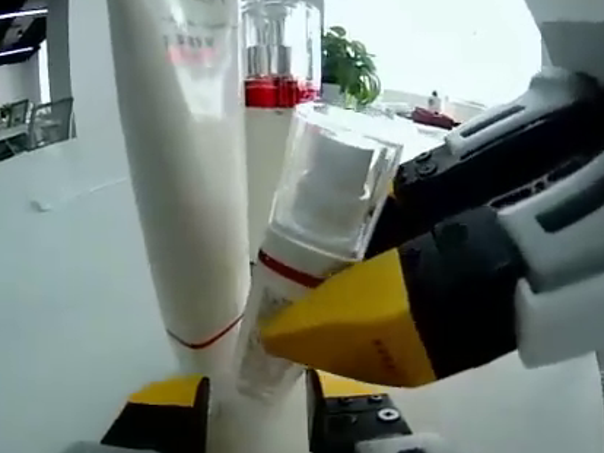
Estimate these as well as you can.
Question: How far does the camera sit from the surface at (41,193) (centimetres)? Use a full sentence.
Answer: The surface at (41,193) lies at roughly 32.8 cm from the camera.

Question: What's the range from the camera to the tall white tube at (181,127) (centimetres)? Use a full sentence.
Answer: From where the picture was taken, the tall white tube at (181,127) is about 7.6 cm away.

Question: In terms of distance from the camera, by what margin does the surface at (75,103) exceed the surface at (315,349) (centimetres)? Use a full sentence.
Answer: The camera's distance to the surface at (75,103) is greater than its distance to the surface at (315,349) by 183.8 cm.

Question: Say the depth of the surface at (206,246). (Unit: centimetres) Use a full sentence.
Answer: From the lens, the surface at (206,246) is about 9.2 cm away.

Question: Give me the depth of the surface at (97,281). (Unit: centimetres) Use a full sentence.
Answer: The picture puts the surface at (97,281) at a depth of 18.4 cm.

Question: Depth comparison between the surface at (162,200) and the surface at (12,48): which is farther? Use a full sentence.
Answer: From the camera's viewpoint, the farther of the surface at (162,200) and the surface at (12,48) is the surface at (12,48).

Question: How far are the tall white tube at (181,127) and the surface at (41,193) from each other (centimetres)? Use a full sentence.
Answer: As the crow flies, the tall white tube at (181,127) to the surface at (41,193) is 42.6 cm.

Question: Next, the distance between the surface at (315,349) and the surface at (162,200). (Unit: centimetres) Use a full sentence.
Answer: From the surface at (315,349) to the surface at (162,200) it is 5.9 cm.

